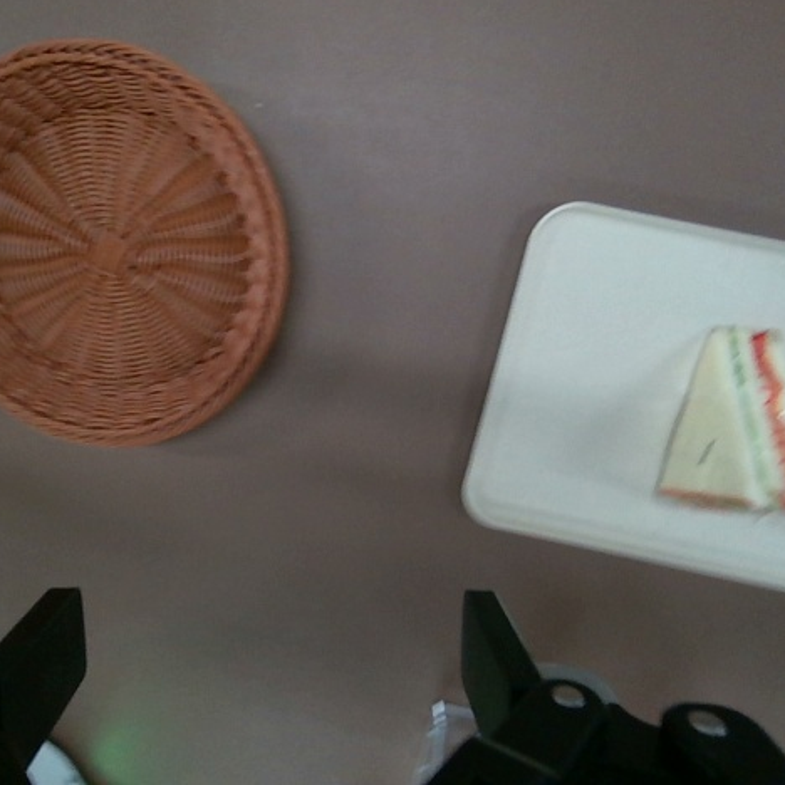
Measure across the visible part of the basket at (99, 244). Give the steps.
Physical size ~ 28.9 cm
Edges: (98, 42), (98, 443)
Apparent size = 443 - 42 = 401 px
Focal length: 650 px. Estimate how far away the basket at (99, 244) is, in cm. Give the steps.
Depth = focal length * physical size / apparent size = 650 * 28.9 / 401 = 46.8 cm
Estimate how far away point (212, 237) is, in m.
0.505
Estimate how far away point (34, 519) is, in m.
0.597
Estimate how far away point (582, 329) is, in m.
0.506
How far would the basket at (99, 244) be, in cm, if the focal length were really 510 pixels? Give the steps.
Depth = focal length * physical size / apparent size = 510 * 28.9 / 401 = 36.8 cm
